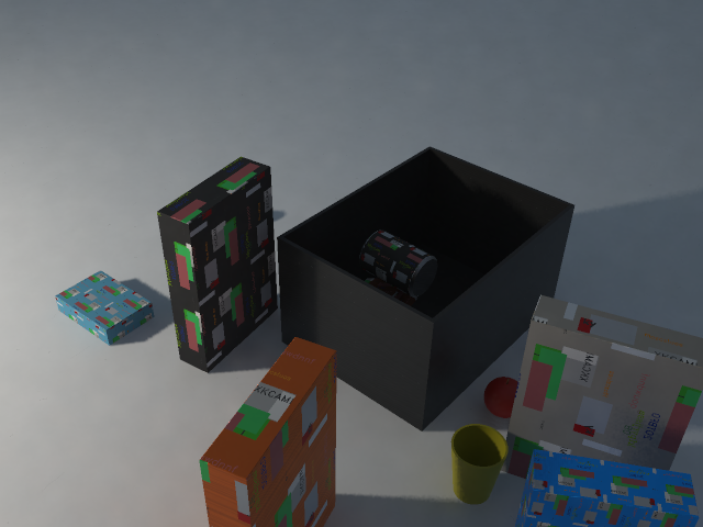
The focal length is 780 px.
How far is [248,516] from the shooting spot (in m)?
0.789

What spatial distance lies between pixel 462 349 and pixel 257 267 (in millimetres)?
369

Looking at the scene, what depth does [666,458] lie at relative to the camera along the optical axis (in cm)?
99.1

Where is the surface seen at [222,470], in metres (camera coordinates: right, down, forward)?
(-0.126, 0.203, 0.762)

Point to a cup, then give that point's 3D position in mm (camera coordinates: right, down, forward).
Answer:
(479, 452), at (181, 268, 1098)

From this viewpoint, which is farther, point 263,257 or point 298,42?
point 298,42

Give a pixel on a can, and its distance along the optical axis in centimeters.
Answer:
[398, 262], 123.1 centimeters

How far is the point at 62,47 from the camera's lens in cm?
236.8

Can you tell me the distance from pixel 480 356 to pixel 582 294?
1.056ft

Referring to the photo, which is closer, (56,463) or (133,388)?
(56,463)

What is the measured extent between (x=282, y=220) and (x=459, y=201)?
39.4cm

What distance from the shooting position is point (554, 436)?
1048 millimetres

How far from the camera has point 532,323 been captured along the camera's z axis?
957 millimetres

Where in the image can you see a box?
[104,306]

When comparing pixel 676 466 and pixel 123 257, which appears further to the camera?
pixel 123 257

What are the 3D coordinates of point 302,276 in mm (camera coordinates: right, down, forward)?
(-76, 20, 1209)

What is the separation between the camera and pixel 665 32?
2.570 m

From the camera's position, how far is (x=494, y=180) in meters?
1.378

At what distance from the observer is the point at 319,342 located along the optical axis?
126.2cm

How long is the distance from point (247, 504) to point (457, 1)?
93.31 inches
